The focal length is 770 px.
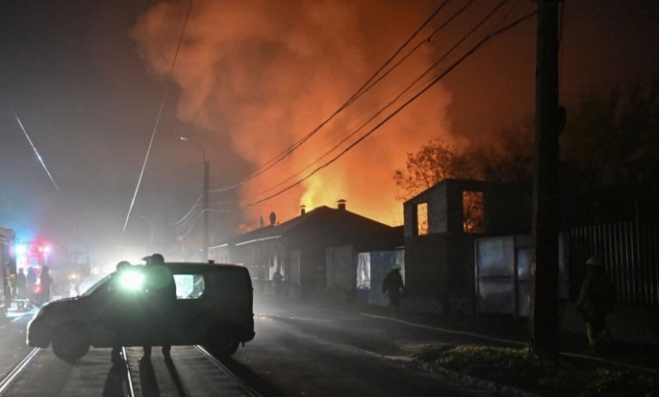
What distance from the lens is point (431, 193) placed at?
27.7 m

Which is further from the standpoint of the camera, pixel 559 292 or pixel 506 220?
pixel 506 220

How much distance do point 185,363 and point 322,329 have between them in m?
8.07

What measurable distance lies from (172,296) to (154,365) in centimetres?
122

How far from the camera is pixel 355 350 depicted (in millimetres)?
15536

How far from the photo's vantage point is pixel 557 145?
12.1 m

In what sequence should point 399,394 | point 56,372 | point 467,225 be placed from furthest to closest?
point 467,225
point 56,372
point 399,394

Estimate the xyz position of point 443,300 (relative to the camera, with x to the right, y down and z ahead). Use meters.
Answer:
(3.56, 3.17, 23.93)

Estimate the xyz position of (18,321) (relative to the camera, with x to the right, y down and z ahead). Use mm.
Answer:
(-10201, 4044, 25182)

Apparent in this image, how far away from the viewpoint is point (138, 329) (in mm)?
12709

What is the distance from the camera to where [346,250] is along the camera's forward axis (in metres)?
34.7

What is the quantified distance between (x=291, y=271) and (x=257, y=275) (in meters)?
10.6

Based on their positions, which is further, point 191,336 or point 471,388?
point 191,336

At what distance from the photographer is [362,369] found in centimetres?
1261

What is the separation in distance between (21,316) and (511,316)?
18.0 m

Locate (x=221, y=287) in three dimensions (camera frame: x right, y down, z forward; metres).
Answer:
(-1.93, 1.60, 13.76)

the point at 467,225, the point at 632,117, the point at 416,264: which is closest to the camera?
the point at 416,264

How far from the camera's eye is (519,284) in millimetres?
20143

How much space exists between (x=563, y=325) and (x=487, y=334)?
1739mm

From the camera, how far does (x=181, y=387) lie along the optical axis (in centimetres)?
1042

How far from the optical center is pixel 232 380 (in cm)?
1115

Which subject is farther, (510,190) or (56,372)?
(510,190)

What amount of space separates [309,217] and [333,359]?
35.9 m
